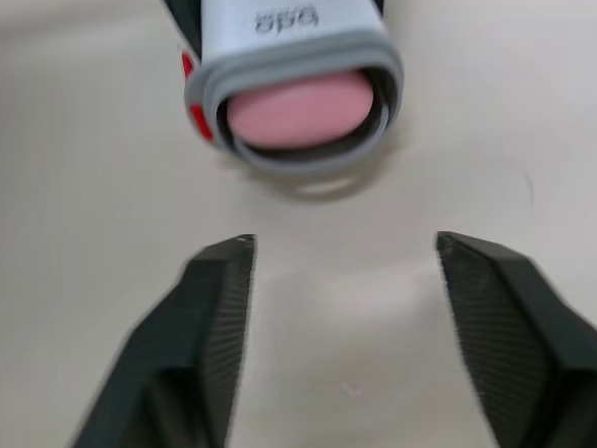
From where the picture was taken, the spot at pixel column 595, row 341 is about 6.3 cm away.
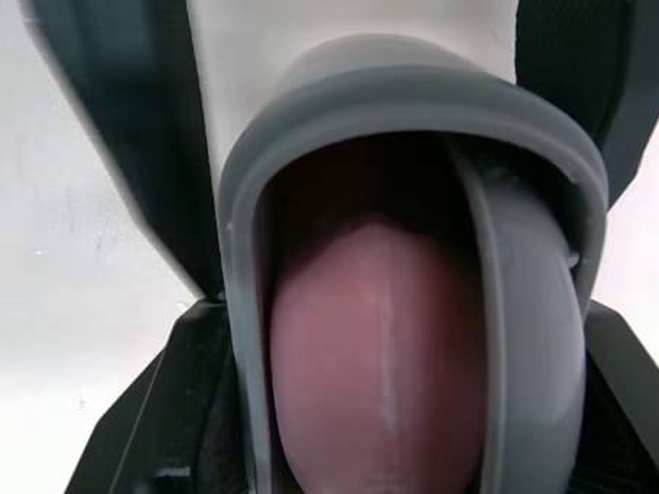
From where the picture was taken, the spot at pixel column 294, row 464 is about 6.3 cm away.
